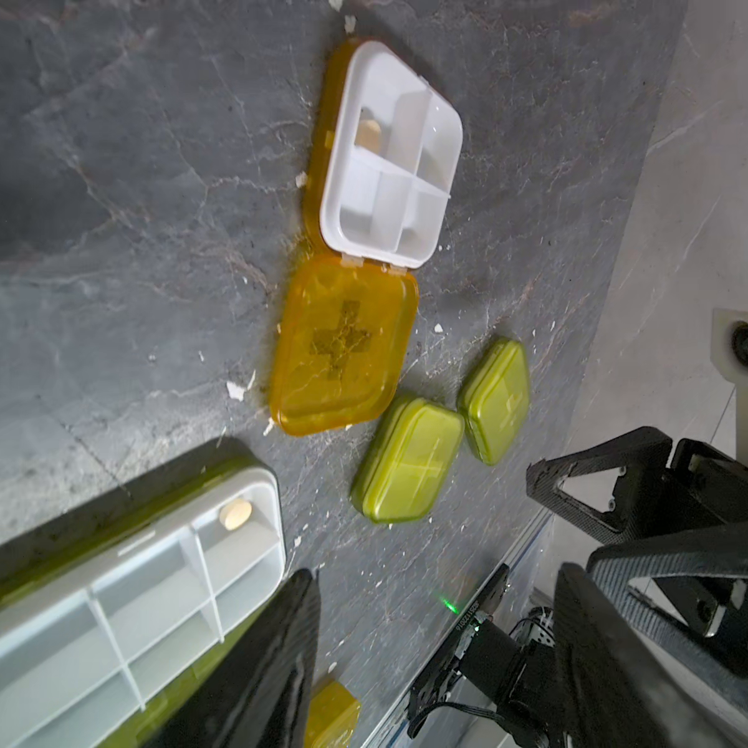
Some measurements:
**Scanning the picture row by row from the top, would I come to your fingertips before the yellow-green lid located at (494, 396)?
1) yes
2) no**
2)

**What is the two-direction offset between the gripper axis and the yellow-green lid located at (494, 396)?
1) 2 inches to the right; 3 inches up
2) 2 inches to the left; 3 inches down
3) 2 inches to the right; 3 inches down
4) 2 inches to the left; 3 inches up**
3)

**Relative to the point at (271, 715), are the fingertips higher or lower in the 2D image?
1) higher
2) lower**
1)

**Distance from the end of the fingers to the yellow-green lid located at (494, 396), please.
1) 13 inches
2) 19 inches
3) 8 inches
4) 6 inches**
3)

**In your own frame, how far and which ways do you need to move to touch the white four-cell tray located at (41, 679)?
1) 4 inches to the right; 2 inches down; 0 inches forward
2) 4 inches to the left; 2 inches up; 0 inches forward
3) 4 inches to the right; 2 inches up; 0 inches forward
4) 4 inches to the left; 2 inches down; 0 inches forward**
4)

